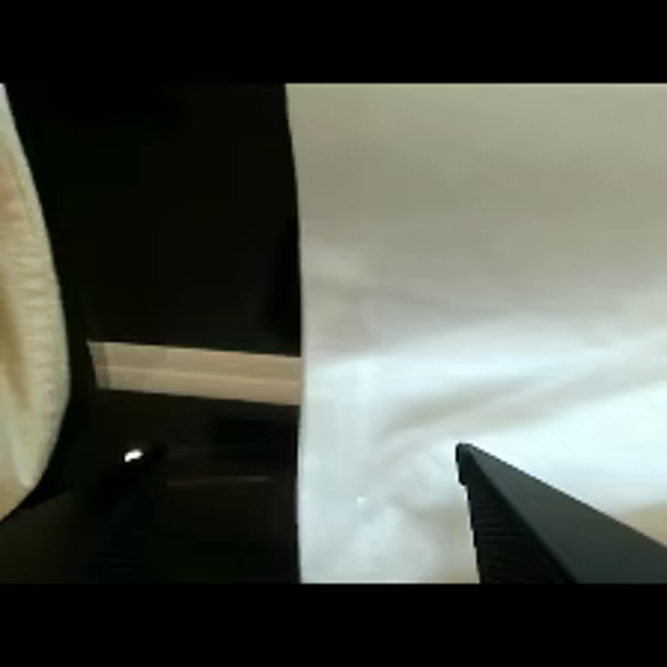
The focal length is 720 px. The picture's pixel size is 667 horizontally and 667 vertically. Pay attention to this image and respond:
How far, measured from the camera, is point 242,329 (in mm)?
209

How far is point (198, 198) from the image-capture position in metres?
0.20

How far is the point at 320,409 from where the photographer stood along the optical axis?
0.699 ft

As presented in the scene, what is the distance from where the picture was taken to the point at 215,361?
215mm

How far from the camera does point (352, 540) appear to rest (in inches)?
8.95

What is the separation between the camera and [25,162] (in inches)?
7.89

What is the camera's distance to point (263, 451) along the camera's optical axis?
0.731 ft

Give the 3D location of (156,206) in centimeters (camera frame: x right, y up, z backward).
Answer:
(-4.3, 3.9, -20.0)

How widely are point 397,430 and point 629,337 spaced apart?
0.222 ft

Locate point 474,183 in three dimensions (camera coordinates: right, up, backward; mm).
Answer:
(41, 41, -180)

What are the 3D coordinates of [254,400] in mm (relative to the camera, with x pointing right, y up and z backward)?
(-17, -17, -217)

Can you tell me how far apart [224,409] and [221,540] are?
1.97 inches

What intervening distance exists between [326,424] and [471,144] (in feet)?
0.29

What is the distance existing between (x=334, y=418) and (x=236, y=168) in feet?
0.25

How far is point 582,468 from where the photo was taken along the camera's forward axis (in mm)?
201

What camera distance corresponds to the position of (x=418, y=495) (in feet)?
0.70

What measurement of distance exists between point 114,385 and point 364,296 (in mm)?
86

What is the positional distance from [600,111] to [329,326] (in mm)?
87
